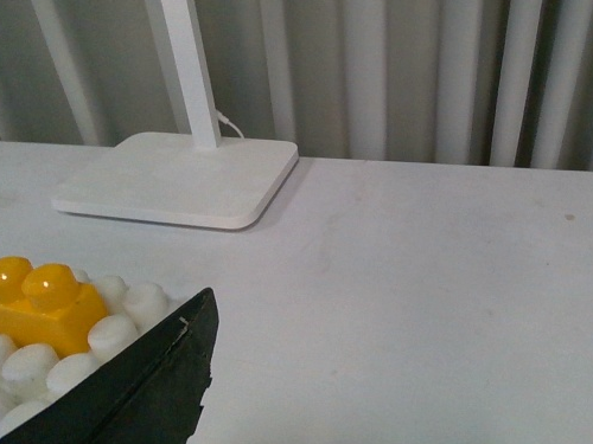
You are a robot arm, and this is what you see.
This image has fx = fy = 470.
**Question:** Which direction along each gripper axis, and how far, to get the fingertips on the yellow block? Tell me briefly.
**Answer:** About 0.185m left, 0.110m down and 0.113m forward.

